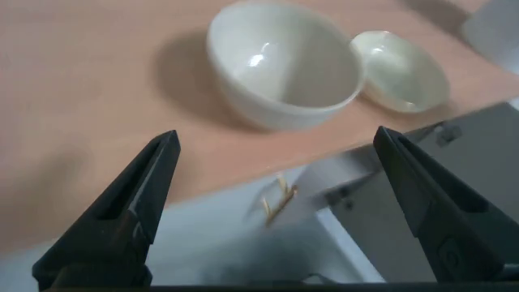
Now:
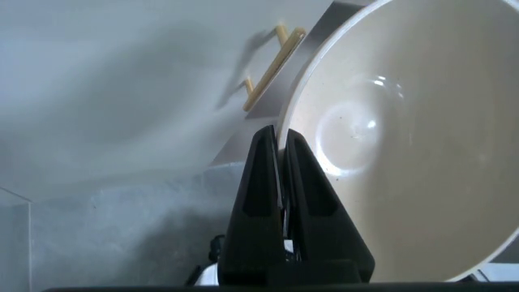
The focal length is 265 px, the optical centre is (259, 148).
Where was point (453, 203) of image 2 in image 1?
out of view
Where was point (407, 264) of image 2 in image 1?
out of view
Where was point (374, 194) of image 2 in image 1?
out of view
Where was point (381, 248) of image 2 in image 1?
out of view
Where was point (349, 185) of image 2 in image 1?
out of view
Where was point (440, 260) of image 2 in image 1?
out of view
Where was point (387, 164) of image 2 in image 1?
out of view
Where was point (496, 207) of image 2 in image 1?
out of view
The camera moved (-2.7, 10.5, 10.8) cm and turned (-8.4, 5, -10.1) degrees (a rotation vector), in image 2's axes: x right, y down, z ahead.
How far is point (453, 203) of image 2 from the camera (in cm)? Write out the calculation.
In image 1: out of view, so can't triangulate
Depth: about 15.4 cm
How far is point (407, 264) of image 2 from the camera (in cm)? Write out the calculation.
In image 1: out of view, so can't triangulate
Depth: about 14.5 cm
